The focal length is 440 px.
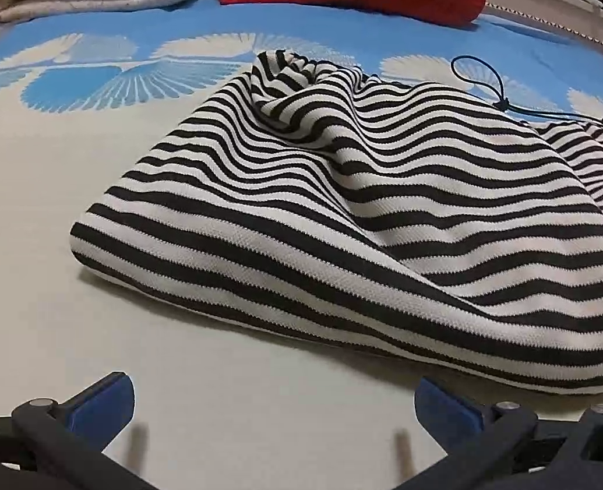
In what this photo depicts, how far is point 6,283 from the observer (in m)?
0.212

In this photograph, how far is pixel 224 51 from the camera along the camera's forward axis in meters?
0.527

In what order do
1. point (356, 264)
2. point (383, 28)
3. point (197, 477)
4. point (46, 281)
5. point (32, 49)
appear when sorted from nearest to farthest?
point (197, 477) < point (356, 264) < point (46, 281) < point (32, 49) < point (383, 28)

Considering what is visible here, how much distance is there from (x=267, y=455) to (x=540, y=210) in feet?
0.575

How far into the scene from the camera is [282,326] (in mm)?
195

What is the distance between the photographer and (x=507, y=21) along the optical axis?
0.917m

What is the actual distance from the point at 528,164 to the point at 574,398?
0.431ft

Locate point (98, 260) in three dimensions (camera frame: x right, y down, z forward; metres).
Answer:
(-0.102, 0.007, 0.202)

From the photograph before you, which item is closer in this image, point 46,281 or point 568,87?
point 46,281

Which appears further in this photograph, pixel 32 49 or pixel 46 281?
pixel 32 49

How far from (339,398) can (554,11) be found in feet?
5.057

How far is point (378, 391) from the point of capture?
18.3 cm

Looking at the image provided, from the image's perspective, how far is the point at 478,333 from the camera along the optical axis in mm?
161

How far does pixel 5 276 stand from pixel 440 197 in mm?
251

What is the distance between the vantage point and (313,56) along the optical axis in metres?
0.533

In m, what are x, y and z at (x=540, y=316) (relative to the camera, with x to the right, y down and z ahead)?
(0.103, 0.029, 0.163)

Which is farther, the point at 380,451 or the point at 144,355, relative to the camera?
the point at 144,355

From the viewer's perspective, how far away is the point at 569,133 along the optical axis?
0.315 m

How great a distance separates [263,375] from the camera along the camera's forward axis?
18.6 cm

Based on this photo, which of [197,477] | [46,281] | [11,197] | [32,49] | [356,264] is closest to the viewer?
[197,477]

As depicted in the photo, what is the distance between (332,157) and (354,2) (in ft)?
2.393

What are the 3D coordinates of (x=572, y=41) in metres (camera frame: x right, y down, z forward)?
(0.794, -0.606, 0.978)

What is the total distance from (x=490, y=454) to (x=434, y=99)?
0.244 m
